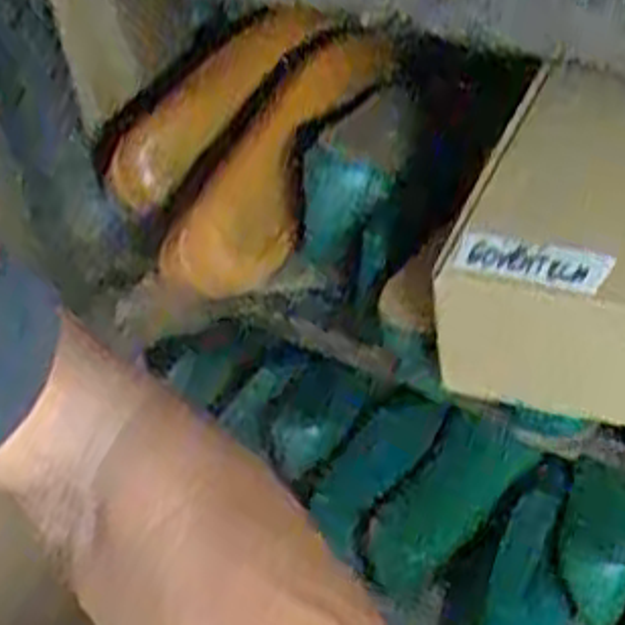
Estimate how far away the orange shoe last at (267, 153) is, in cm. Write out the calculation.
Edges: (370, 33), (195, 297)
Real size ≈ 23.0 cm
Size in the image = √((370 - 195)² + (297 - 33)²) = 317 px
Focal length ≈ 1160 px
Distance from the camera = focal length · real size / size in the image = 1160 · 23.0 / 317 = 84.2 cm
